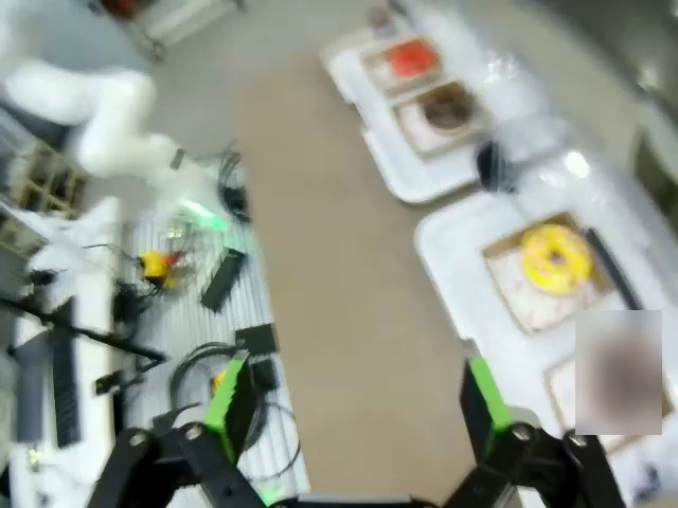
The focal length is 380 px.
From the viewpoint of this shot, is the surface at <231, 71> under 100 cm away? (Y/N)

N.

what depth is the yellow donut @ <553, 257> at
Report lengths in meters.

0.447

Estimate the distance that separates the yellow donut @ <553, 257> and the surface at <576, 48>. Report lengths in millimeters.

2018

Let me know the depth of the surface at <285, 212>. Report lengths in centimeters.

67.3

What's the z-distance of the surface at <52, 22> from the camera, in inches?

90.5

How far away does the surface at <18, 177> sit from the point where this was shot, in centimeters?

203.9

